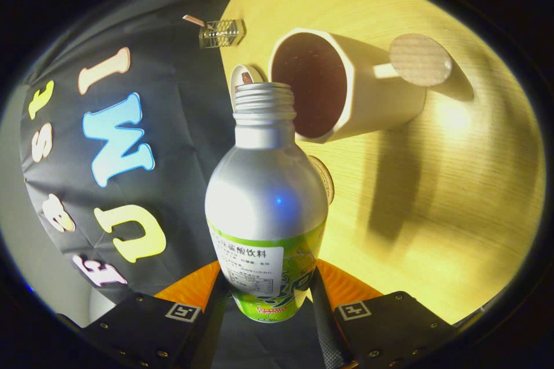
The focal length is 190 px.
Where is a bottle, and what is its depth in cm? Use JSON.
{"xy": [265, 196], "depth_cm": 7.4}
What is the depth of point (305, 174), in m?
0.08
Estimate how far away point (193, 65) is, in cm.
57.8
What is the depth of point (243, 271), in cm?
9.0
